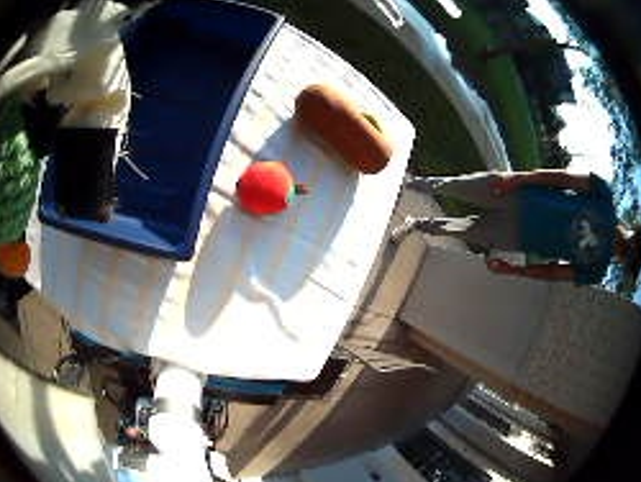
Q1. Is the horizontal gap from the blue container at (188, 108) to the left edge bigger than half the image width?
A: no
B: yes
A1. A: no

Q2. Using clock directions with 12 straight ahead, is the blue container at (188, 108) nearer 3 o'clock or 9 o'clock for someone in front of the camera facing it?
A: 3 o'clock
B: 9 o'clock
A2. A: 3 o'clock

